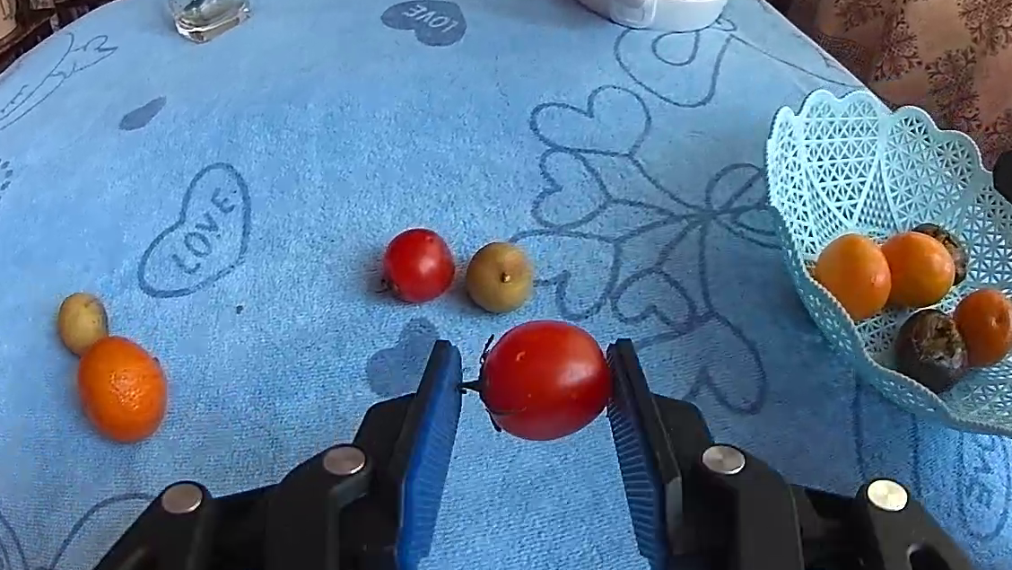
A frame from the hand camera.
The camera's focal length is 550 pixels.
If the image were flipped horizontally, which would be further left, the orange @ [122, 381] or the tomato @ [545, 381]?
The tomato.
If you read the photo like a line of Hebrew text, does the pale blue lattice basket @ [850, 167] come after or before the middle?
Before.
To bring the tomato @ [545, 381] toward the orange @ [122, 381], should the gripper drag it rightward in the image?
No.
